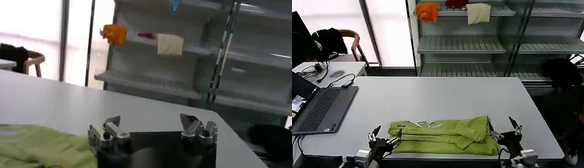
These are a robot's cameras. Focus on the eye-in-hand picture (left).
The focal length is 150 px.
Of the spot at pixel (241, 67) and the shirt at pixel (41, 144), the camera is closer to the shirt at pixel (41, 144).
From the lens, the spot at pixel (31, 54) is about 1.78 meters away.
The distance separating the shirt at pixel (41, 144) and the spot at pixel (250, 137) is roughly 1.58 meters.
